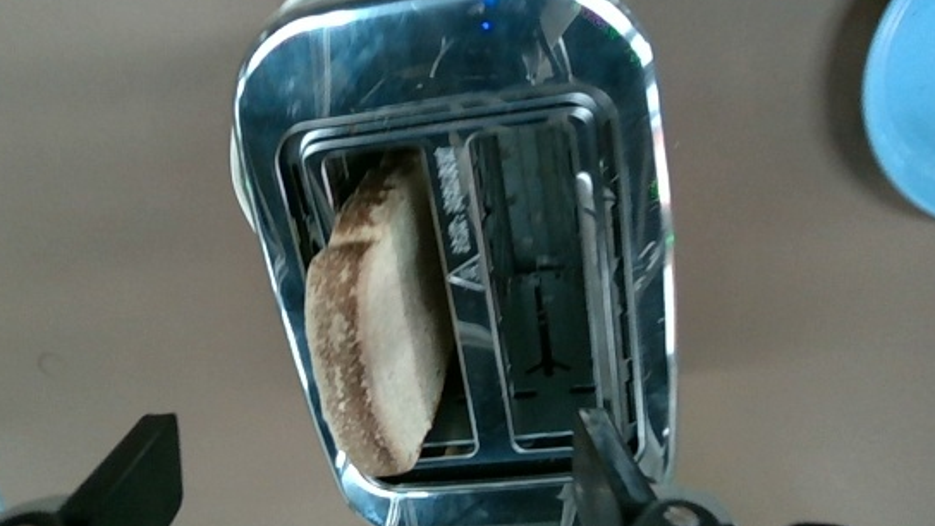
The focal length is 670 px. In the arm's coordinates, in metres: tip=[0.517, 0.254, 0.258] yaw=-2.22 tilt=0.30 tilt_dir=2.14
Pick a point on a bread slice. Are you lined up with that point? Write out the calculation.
Bread slice: at (377, 303)
Spot straight below the gripper: (422, 244)
Offset right in the image ≈ -0.013 m
Offset up in the image ≈ -0.005 m
Image right, in the arm's axes = (cos(yaw), sin(yaw)) = (cos(-2.22), sin(-2.22)) = (-0.605, -0.797)
Image up, in the arm's axes = (-sin(yaw), cos(yaw)) = (0.797, -0.605)
Move = offset right * image right + offset up * image up = -0.013 * (-0.605, -0.797) + (-0.005) * (0.797, -0.605) = (0.004, 0.013) m
New position = tip + move = (0.517, 0.254) + (0.004, 0.013) = (0.521, 0.267) m
Length of the move = sqrt(0.004^2 + 0.013^2) = 0.014 m
Lined up (within 0.02 m)? 0.014 < 0.02, so yes
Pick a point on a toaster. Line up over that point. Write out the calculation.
Toaster: at (504, 67)
Spot straight below the gripper: (422, 244)
Offset right in the image ≈ 0.030 m
Offset up in the image ≈ 0.070 m
Image right, in the arm's axes = (cos(yaw), sin(yaw)) = (cos(-2.22), sin(-2.22)) = (-0.605, -0.797)
Image up, in the arm's axes = (-sin(yaw), cos(yaw)) = (0.797, -0.605)
Move = offset right * image right + offset up * image up = 0.030 * (-0.605, -0.797) + 0.070 * (0.797, -0.605) = (0.038, -0.066) m
New position = tip + move = (0.517, 0.254) + (0.038, -0.066) = (0.555, 0.188) m
Length of the move = sqrt(0.038^2 + (-0.066)^2) = 0.076 m
Lined up before the move (within 0.02 m)? 0.076 >= 0.02, so no
